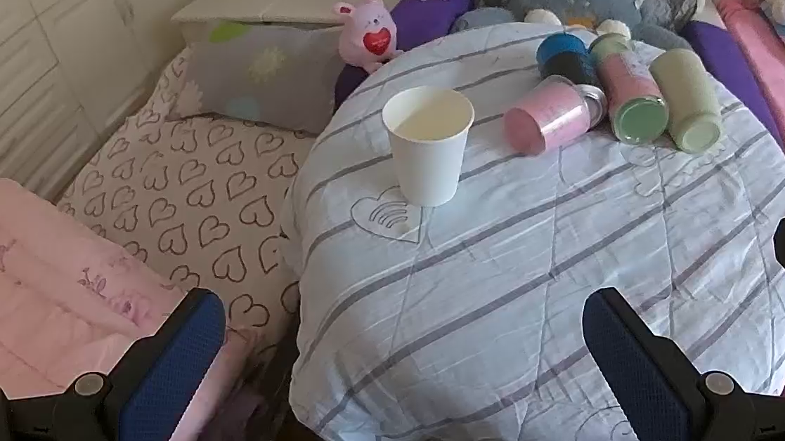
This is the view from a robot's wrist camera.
**Question:** which way does the pale green bottle at <688, 102> need to move to get to the pink can at <548, 125>? left or right?
**Answer:** Left.

**Question:** In terms of the image's left and right, which way does the white paper cup go to reach the green-bottomed bottle at <632, 92>?
**Answer:** Right.

**Question:** Could you work out how the pink can at <548, 125> must move to reach the blue can at <566, 55>, in terms of the camera's left/right, up/down and forward/back? No need to be exact.
**Answer:** Right by 4 centimeters, then up by 8 centimeters, then forward by 6 centimeters.

**Question:** The white paper cup wider than 10 centimeters? (Y/N)
**Answer:** N.

**Question:** Which way, up or down in the image, would the white paper cup have to slide to end up at the blue can at <566, 55>?
**Answer:** Up.

